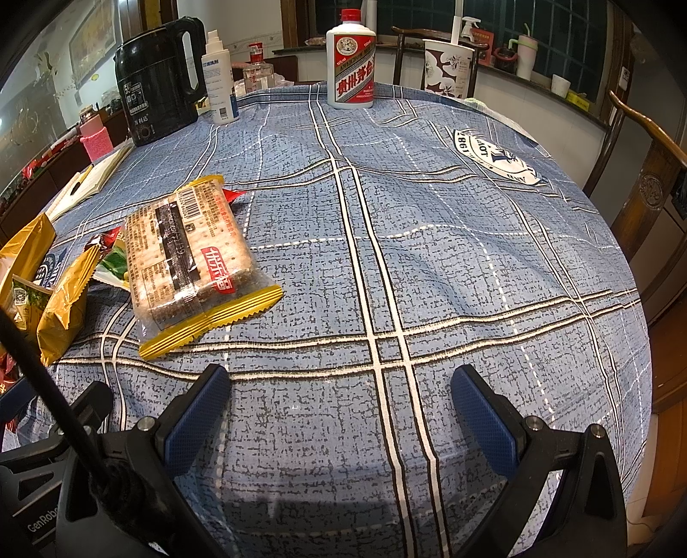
Is it the cracker pack near [189, 258] or the surface at [411, 150] that's farther from the camera?
The surface at [411, 150].
Let me know the depth of the surface at [564, 251].
About 0.161m.
Could you estimate how far the surface at [391, 295] is from the camera?
About 0.137m.
Depth estimate for the surface at [427, 474], please.
About 0.084m.
How far does the cracker pack near [189, 258] sit from the surface at [391, 295]?
About 0.107m.
Let me know the depth of the surface at [491, 272].
About 0.144m.
Between the surface at [431, 462] and the surface at [509, 148], what's closest to the camera?
The surface at [431, 462].
